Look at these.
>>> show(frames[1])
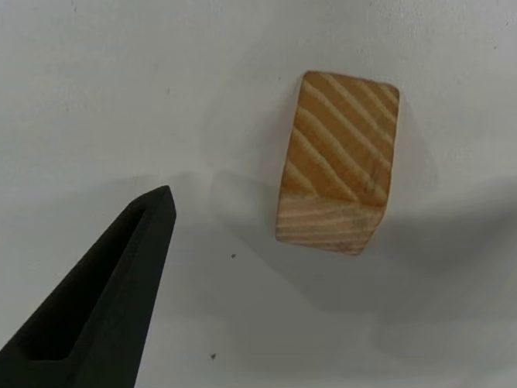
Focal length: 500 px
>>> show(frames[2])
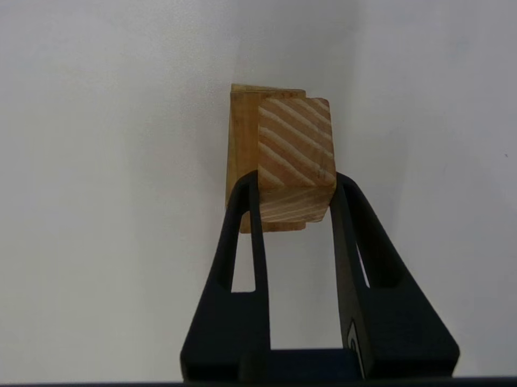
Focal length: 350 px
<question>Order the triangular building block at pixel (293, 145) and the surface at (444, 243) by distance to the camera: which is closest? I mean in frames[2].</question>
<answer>the triangular building block at pixel (293, 145)</answer>
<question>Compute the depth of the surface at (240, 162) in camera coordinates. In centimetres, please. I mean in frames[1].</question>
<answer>around 13.9 cm</answer>
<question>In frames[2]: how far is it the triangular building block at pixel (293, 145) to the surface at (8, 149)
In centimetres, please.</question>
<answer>around 15.1 cm</answer>
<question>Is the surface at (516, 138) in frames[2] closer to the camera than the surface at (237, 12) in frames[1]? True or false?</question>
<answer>false</answer>
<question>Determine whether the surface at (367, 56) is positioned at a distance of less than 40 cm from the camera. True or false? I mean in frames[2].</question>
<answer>true</answer>
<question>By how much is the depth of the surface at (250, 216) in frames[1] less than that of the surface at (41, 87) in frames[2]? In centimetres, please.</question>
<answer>2.6 cm</answer>
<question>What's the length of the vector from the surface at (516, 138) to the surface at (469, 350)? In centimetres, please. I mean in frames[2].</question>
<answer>around 15.3 cm</answer>
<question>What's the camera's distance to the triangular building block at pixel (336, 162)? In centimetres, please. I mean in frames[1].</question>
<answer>around 11.8 cm</answer>
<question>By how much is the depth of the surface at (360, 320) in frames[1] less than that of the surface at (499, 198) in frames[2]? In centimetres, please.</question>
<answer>5.3 cm</answer>
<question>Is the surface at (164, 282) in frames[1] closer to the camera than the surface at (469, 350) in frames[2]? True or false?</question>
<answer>true</answer>
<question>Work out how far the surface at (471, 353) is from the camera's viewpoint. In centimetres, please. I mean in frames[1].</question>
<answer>around 14.8 cm</answer>
